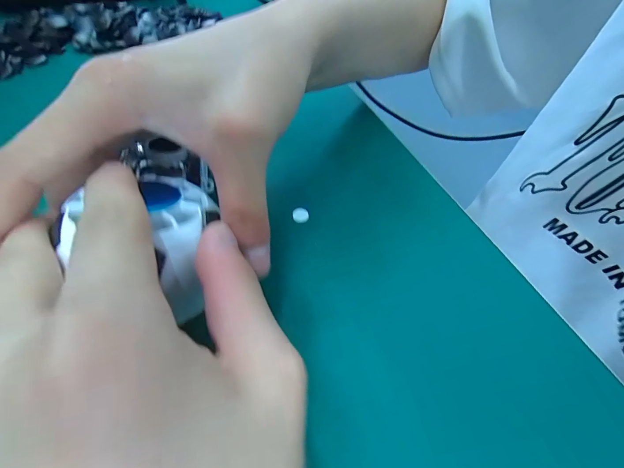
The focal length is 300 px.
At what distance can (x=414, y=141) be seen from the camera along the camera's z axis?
0.446 metres

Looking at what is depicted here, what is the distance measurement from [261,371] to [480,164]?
458 millimetres

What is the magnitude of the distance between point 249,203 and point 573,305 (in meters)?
0.245

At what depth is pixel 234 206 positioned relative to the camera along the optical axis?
0.379ft

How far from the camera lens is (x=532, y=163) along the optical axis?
20.4 centimetres

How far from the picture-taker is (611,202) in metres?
0.184

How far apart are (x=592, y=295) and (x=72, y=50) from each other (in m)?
0.499

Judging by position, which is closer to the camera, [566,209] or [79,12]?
[566,209]

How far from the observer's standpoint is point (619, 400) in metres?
0.138

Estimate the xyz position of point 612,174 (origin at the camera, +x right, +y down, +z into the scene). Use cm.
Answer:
(17.3, -3.4, 17.5)

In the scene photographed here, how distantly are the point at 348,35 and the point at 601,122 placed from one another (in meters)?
0.146

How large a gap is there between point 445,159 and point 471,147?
0.038m

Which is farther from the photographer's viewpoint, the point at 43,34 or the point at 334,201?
the point at 43,34

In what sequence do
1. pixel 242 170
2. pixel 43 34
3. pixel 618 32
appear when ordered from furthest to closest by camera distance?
pixel 43 34 > pixel 618 32 > pixel 242 170

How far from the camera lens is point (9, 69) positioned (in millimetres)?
270

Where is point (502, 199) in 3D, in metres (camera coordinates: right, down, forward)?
(0.150, -0.027, 0.240)

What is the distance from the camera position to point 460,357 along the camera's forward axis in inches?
6.60

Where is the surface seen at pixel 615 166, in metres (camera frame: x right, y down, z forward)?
(0.172, -0.038, 0.172)

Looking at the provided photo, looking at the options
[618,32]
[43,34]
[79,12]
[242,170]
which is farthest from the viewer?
[79,12]

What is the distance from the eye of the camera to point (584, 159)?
0.178 metres

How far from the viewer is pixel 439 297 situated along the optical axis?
18.7 cm

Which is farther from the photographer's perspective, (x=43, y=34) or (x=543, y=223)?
(x=43, y=34)

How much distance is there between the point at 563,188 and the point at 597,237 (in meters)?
0.042
